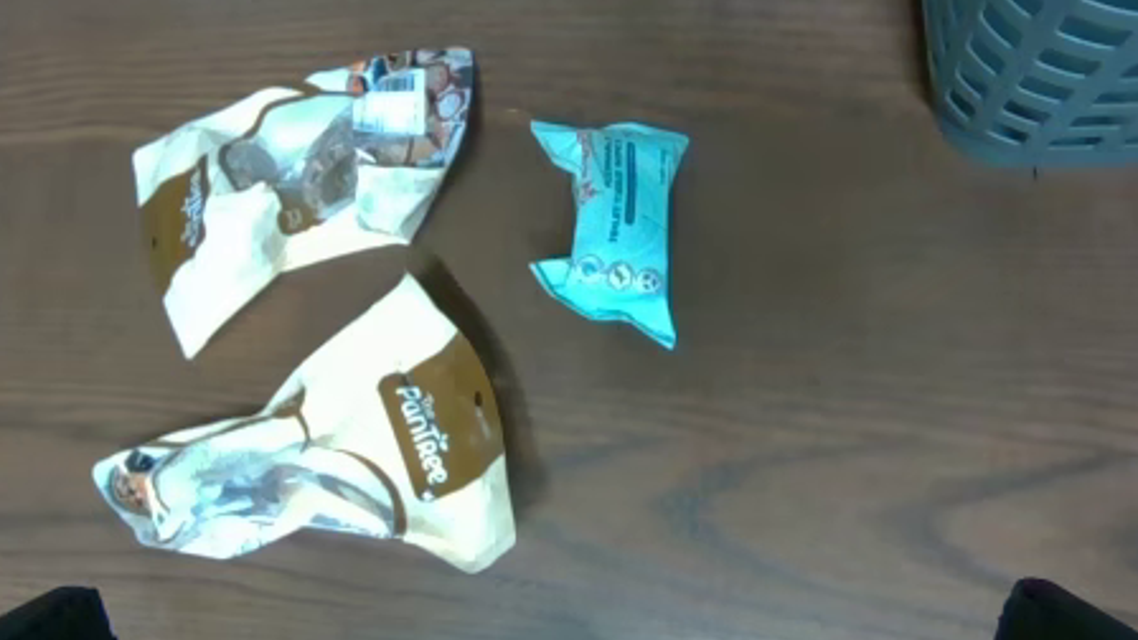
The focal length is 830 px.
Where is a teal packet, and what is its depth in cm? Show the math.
Position in the image: (610, 280)
Edge pixels: (597, 322), (610, 126)
Size in pixels = √((610 − 597)² + (322 − 126)²) = 196 px
Physical size ≈ 10.5 cm
Depth = focal length × physical size ÷ size in pixels = 830 × 10.5 ÷ 196 = 44.5 cm
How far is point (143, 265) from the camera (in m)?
0.509
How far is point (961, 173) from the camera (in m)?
0.428
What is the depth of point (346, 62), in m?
0.517
